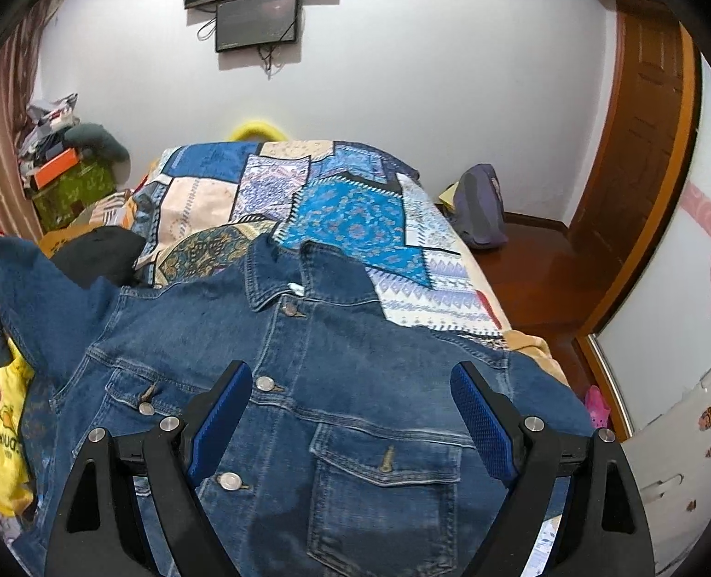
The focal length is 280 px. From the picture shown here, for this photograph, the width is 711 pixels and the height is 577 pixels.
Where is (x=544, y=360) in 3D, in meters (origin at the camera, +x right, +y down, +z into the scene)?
(0.278, 0.104, 0.339)

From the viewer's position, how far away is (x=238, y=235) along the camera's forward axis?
0.429 meters

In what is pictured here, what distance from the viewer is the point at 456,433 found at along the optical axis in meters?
0.235

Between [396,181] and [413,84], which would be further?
[413,84]

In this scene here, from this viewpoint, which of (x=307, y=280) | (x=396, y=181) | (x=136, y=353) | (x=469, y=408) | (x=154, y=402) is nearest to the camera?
(x=469, y=408)

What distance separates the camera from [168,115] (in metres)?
1.047

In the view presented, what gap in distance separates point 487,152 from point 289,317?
1.552 meters

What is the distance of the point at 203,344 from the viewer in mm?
271

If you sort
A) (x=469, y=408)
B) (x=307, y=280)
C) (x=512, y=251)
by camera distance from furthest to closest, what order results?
(x=512, y=251) > (x=307, y=280) > (x=469, y=408)

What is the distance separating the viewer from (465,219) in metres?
1.348

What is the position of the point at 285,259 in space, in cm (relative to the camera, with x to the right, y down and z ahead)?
(-9.1, -3.8, 36.4)

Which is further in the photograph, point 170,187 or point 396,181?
point 396,181

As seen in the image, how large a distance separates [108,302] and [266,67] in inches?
50.34

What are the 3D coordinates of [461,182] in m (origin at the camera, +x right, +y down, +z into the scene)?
(0.563, -0.561, 1.361)

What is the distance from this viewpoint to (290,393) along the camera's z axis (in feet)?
0.806

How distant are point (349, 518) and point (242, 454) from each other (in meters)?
0.097

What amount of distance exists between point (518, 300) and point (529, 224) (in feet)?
2.894

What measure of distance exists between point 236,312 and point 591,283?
6.217 feet

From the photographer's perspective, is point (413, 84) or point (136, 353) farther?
point (413, 84)

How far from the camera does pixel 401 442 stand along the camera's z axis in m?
0.222

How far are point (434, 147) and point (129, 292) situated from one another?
1.484m

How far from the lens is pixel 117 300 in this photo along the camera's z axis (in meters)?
0.288

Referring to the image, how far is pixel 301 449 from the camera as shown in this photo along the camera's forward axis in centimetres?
20.2
